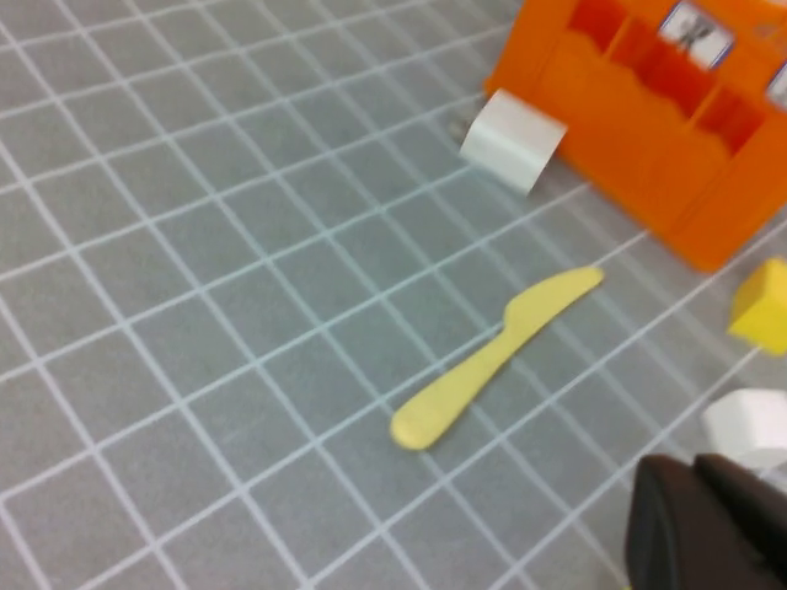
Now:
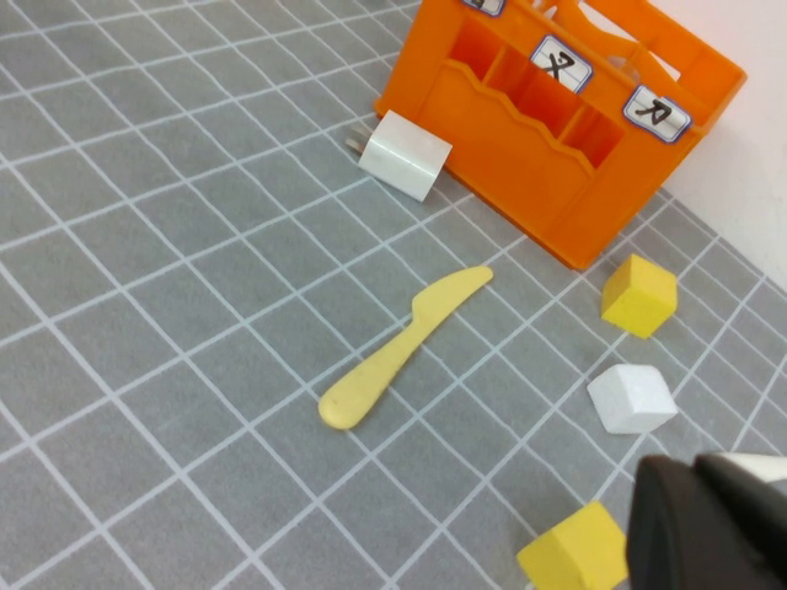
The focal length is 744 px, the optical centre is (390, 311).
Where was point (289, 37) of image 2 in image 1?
[400, 11]
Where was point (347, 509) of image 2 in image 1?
[413, 539]
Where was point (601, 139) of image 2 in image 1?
[741, 121]
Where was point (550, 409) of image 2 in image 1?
[656, 437]
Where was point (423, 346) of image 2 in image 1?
[514, 358]
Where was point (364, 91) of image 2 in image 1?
[473, 68]
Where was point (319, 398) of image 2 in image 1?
[393, 414]
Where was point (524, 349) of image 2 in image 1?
[632, 364]
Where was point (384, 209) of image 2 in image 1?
[484, 202]
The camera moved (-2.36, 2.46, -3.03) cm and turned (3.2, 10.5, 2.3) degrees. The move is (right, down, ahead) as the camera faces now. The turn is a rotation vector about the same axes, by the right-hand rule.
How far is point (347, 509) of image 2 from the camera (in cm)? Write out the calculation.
In image 1: (413, 539)
Lens distortion: small
Corrected for the turn = (413, 539) rotated by (-3.2, -10.5, -2.3) degrees = (285, 590)
Shift in y = 590 − 509 = 81 px
Pixels from centre = 590 − 311 = 279 px
Depth = (focal length × move down − pixels from centre × move ahead) / shift = (744 × 2.46 − 279 × (-3.03)) / 81 = (1830.24 − (-845.37)) / 81 = 2675.61 / 81 = 33.0 cm
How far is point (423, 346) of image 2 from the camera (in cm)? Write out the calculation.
In image 1: (514, 358)
Lens distortion: small
Corrected for the turn = (514, 358) rotated by (-3.2, -10.5, -2.3) degrees = (379, 397)
Shift in y = 397 − 346 = 51 px
Pixels from centre = 397 − 311 = 86 px
Depth = (focal length × move down − pixels from centre × move ahead) / shift = (744 × 2.46 − 86 × (-3.03)) / 51 = (1830.24 − (-260.58)) / 51 = 2090.82 / 51 = 41.0 cm
